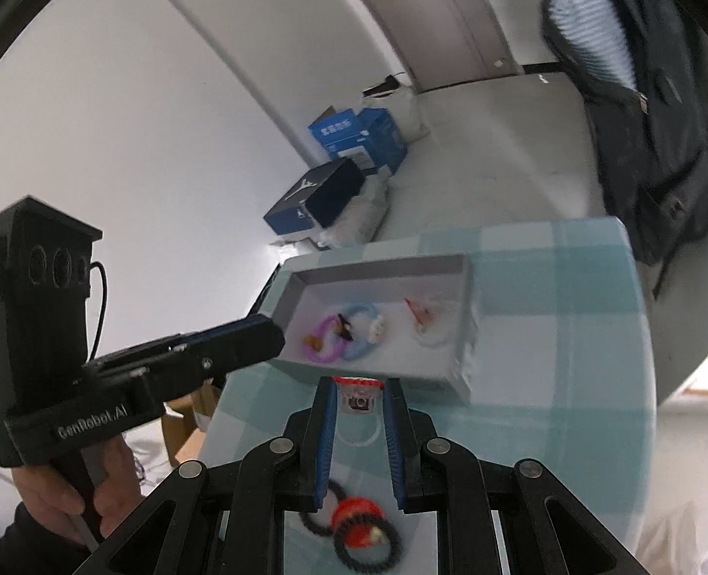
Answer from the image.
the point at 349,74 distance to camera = 151.1 cm
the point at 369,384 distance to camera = 12.4 cm
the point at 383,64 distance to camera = 178.3 cm
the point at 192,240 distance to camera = 93.4 cm
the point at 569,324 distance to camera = 18.7 cm
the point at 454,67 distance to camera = 173.3 cm
